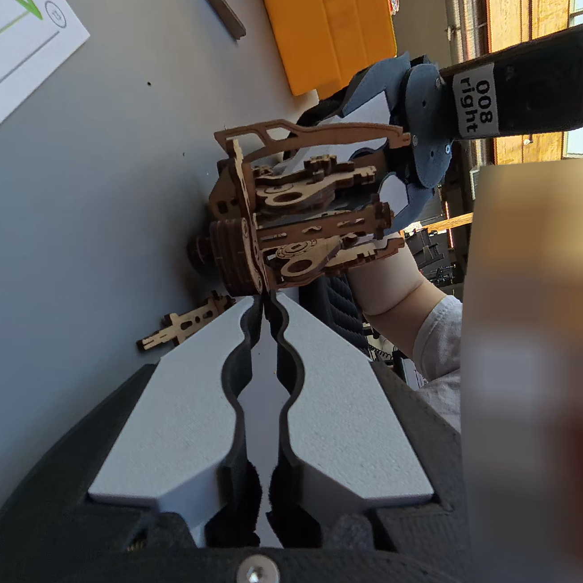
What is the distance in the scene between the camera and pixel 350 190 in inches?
5.91

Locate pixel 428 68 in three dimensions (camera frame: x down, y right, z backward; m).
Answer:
(-0.133, 0.082, -0.239)

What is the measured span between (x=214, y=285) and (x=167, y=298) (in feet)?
0.12

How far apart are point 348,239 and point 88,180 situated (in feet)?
0.31

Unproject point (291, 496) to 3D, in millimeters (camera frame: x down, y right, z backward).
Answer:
(45, 0, -74)

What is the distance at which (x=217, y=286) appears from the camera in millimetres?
164

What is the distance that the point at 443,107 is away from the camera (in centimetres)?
25.6

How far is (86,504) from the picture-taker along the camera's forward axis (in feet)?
0.19

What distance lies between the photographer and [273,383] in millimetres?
198

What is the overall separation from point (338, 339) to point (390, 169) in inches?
7.12

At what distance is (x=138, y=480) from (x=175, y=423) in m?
0.01

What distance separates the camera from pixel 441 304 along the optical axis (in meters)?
0.44

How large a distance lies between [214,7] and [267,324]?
0.20m

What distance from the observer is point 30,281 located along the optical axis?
0.270 feet

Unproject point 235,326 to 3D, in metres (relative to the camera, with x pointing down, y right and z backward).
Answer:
(0.011, -0.017, -0.109)

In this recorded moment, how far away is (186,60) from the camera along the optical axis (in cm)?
18.5

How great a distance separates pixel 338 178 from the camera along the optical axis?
143 mm

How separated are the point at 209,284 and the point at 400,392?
100 mm
